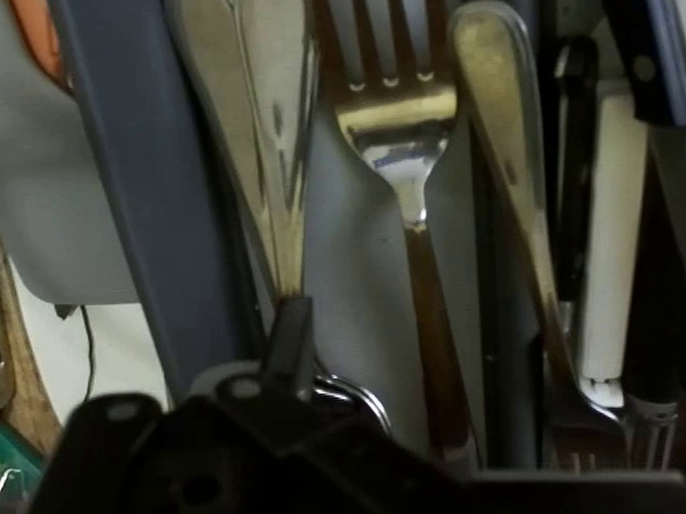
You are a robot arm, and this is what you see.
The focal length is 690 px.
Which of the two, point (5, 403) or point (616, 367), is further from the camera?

Point (5, 403)

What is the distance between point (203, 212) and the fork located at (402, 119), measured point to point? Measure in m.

Approximately 0.075 m

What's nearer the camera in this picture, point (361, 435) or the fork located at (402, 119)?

Point (361, 435)

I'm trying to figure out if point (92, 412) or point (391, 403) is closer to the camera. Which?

Point (92, 412)

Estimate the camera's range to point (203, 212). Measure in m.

Approximately 0.236 m

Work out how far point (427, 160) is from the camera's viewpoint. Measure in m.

Approximately 0.220 m

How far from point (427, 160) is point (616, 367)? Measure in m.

Approximately 0.099 m

